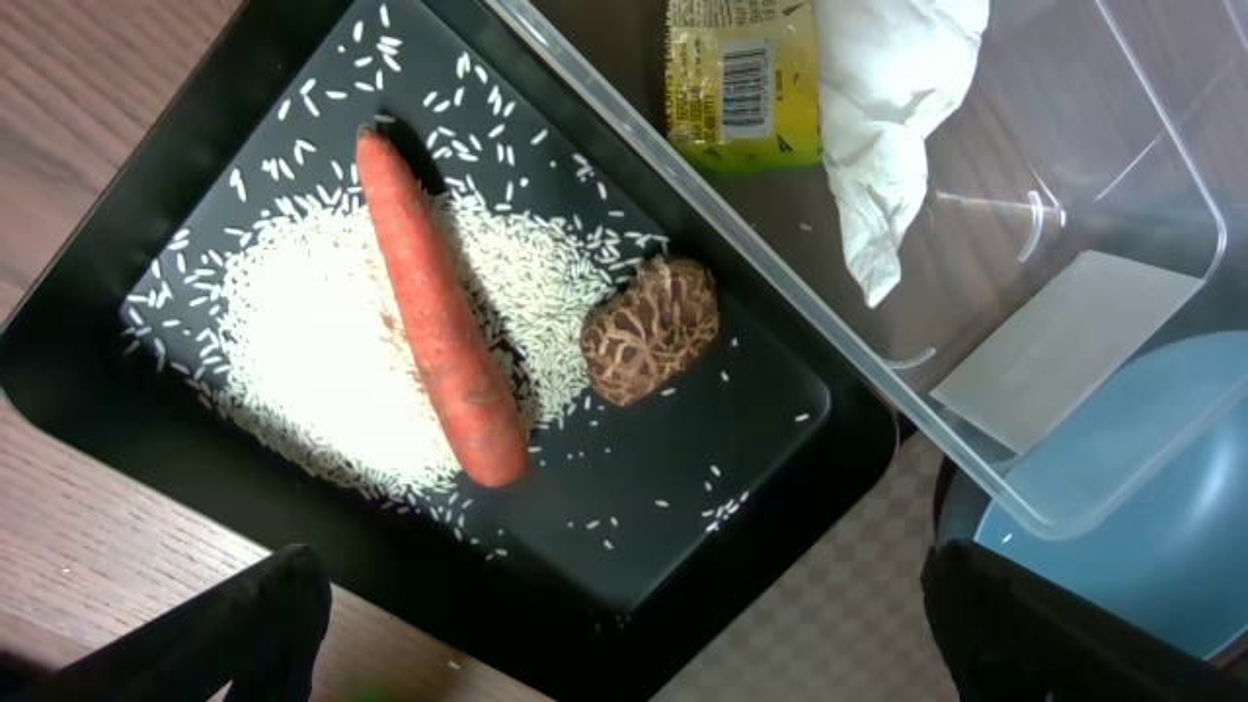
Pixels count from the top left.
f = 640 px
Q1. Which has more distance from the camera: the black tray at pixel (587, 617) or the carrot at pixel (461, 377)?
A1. That would be the black tray.

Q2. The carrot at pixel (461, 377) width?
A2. That'd be about 0.9 in.

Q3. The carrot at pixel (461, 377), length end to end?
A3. It's about 5.2 in long.

